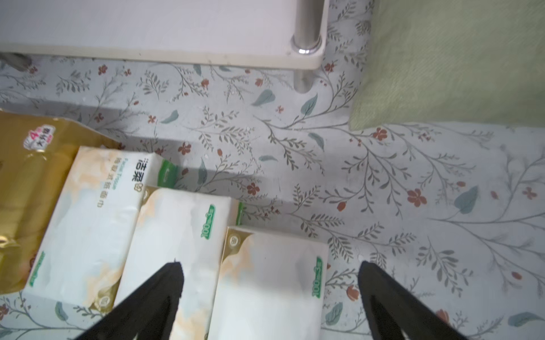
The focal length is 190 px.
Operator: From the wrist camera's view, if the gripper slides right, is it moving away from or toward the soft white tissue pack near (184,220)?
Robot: away from
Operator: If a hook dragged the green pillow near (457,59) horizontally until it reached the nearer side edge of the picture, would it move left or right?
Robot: right
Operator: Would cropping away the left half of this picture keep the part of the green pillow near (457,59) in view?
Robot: yes
